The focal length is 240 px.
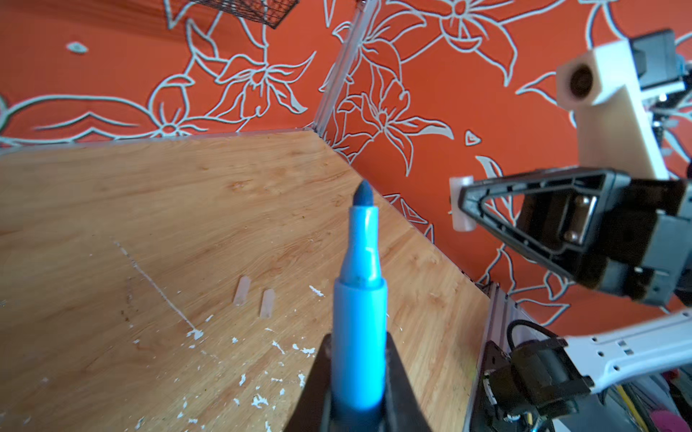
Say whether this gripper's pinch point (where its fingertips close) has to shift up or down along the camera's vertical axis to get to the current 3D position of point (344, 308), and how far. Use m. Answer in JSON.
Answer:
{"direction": "up", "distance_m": 0.027}

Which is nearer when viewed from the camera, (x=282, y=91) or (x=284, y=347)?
(x=284, y=347)

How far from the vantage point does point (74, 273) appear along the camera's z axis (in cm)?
28.6

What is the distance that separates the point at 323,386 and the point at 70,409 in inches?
12.38

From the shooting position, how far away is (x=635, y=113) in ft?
0.468

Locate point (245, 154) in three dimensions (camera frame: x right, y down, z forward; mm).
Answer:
(-253, -118, 576)

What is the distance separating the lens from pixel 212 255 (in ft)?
1.230

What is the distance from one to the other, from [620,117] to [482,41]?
21.01 inches

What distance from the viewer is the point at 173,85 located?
18.62 inches

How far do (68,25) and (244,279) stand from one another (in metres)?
0.410

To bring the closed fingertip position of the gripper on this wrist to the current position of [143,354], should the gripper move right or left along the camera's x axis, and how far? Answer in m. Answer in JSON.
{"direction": "left", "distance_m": 0.229}

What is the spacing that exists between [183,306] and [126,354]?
0.065 m

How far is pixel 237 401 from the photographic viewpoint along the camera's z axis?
10.83 inches

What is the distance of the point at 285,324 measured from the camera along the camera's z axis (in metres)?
0.356

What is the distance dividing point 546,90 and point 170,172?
0.777 meters

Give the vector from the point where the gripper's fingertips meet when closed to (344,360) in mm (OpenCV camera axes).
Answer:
(-1, -14, -32)

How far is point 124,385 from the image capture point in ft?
0.803

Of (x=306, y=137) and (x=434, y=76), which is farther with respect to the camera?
(x=306, y=137)

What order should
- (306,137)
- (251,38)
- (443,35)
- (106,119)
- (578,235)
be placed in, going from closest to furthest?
(578,235) < (106,119) < (251,38) < (443,35) < (306,137)

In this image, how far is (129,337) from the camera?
27.0 cm

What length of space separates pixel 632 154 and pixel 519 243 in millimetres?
82

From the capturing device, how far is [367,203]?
64 millimetres

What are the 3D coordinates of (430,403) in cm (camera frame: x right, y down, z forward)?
(12.0, 28.2, 37.2)

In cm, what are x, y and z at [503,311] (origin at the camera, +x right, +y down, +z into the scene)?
(38.6, 24.9, 61.9)

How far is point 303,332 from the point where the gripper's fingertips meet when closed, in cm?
30.0

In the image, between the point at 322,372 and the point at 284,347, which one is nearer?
the point at 322,372

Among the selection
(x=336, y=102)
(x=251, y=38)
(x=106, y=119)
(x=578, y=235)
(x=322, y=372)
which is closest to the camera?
(x=322, y=372)
